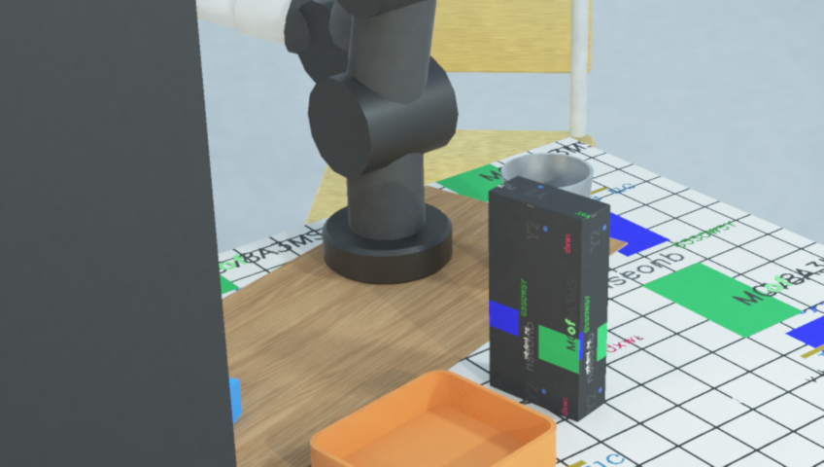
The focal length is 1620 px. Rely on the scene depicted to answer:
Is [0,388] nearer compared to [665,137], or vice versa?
[0,388]

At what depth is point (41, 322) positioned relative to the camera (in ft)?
3.029

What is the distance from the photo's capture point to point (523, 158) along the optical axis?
1460 mm

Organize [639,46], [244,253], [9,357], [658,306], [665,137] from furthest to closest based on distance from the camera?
[639,46] → [665,137] → [244,253] → [658,306] → [9,357]

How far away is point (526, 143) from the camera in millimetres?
2714

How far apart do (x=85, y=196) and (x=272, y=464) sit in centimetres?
38.0

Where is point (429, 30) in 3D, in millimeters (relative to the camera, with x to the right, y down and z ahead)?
(15, -176, 1409)

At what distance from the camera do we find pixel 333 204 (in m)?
2.512

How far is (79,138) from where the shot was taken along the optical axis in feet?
2.936

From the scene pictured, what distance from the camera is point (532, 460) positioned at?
118.8 centimetres

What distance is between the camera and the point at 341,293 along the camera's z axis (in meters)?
1.474

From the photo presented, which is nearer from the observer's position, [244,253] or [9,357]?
[9,357]

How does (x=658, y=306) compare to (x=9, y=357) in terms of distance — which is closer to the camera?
(x=9, y=357)

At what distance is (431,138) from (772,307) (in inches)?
13.31

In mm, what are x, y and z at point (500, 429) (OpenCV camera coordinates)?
(69, 151, 1255)

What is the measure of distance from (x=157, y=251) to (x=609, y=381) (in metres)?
0.500

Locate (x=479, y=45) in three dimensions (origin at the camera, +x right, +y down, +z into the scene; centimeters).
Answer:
(11.2, -31.2, 269.3)

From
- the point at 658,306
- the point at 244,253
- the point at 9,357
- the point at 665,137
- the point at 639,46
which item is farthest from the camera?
the point at 639,46

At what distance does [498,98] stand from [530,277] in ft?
9.734

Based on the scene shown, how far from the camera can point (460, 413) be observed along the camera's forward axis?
1.281 metres

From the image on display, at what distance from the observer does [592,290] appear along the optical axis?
4.040 feet

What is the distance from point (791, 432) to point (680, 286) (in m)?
0.251

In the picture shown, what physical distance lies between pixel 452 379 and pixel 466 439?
0.053 meters
